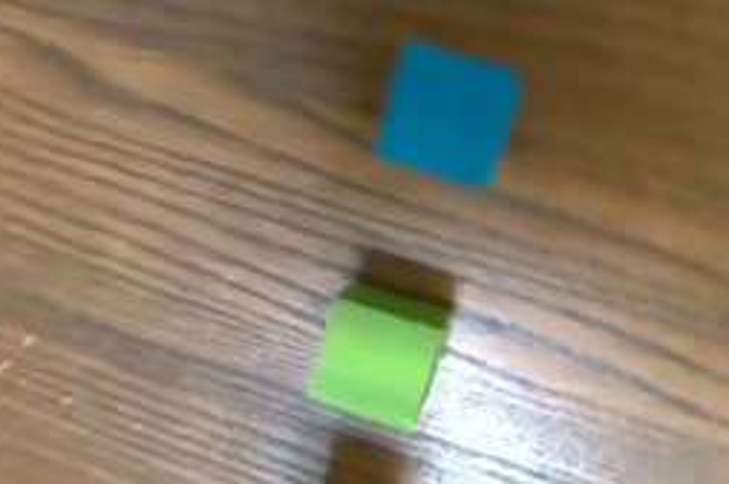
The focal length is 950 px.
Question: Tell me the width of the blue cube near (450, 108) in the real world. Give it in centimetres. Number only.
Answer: 2.6

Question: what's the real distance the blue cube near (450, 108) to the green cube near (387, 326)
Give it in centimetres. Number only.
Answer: 5.1

